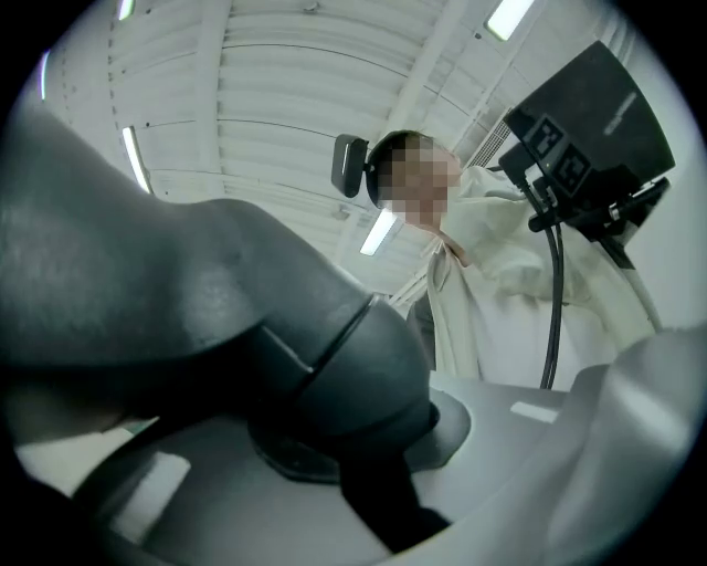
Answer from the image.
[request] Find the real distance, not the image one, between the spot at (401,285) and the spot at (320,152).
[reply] 2.69 m
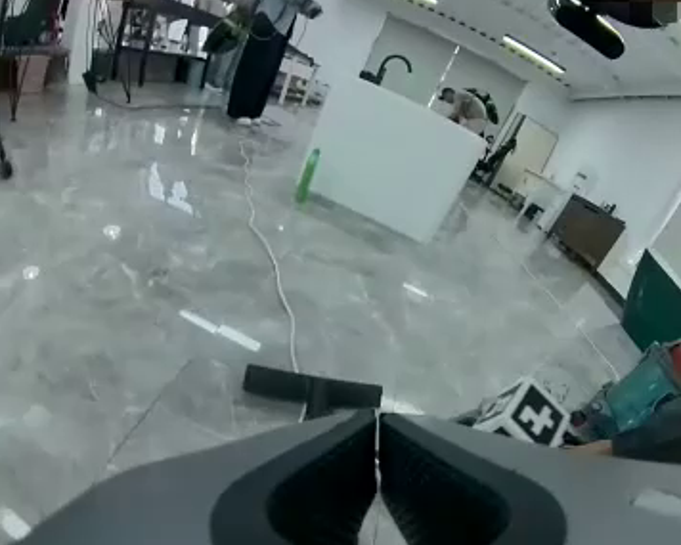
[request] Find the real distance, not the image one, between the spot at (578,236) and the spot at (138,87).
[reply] 5.10 m
